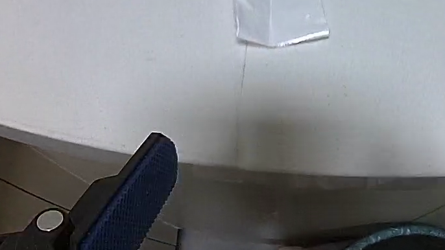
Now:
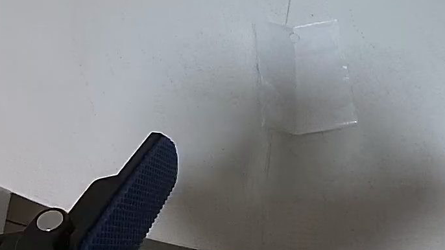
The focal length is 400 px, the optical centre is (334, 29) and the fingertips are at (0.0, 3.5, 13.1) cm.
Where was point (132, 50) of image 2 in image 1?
out of view
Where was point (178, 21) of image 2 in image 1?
out of view
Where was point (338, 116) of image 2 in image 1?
[311, 28]
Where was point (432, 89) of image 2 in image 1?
[401, 9]
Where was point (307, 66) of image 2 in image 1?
out of view
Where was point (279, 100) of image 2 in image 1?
[255, 16]
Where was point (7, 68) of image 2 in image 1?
out of view
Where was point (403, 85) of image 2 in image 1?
[373, 7]
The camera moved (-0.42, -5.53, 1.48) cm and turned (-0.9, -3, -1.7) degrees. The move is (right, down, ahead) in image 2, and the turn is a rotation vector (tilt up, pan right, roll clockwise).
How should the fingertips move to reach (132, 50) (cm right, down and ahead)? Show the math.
Same point in image 1: out of view, so can't triangulate
Depth ≈ 24.8 cm
Right of the camera ≈ -13.8 cm
Down from the camera ≈ 1.4 cm
From the fingertips = (right, down, depth) − fingertips = (-13.8, 1.4, 24.8) − (0.0, 3.5, 13.1) = (-13.8, -2.1, 11.7) cm
Would the fingertips close on that exact spot? no
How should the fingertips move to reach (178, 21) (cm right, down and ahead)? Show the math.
Same point in image 1: out of view, so can't triangulate
Depth ≈ 26.5 cm
Right of the camera ≈ -10.9 cm
Down from the camera ≈ -0.6 cm
From the fingertips = (right, down, depth) − fingertips = (-10.9, -0.6, 26.5) − (0.0, 3.5, 13.1) = (-10.9, -4.1, 13.4) cm
Would the fingertips close on that exact spot? no
